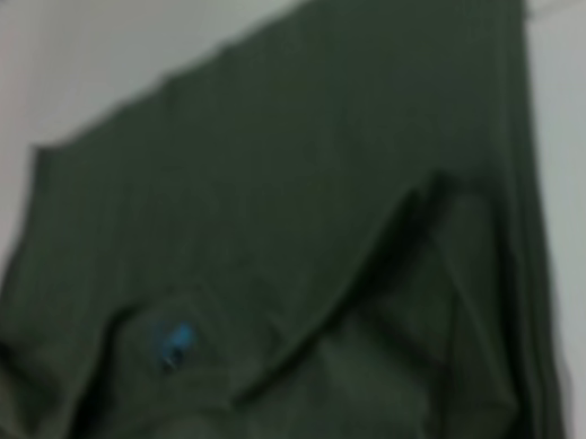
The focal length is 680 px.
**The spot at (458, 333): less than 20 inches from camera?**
Yes.

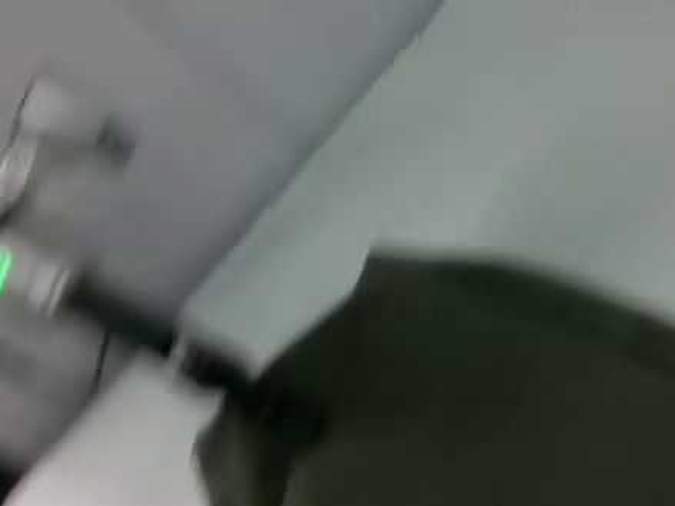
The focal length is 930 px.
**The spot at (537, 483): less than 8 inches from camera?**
No.

